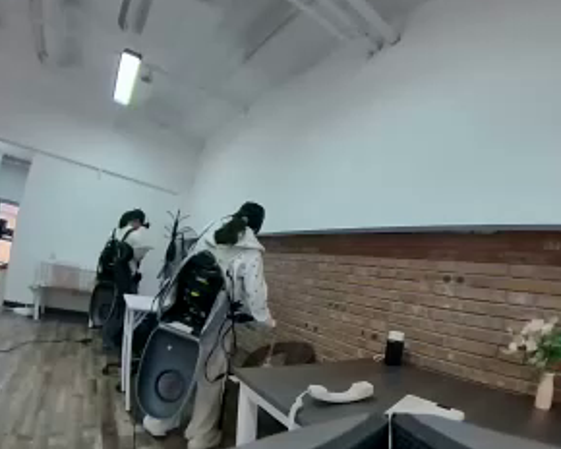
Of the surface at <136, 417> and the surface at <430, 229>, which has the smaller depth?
the surface at <430, 229>
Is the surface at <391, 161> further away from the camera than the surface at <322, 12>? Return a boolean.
false
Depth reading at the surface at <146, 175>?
approx. 4.67 m
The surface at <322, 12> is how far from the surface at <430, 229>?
approx. 1.58 m
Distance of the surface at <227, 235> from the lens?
approx. 1.70 m
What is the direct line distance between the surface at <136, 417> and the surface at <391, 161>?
approx. 2.29 m
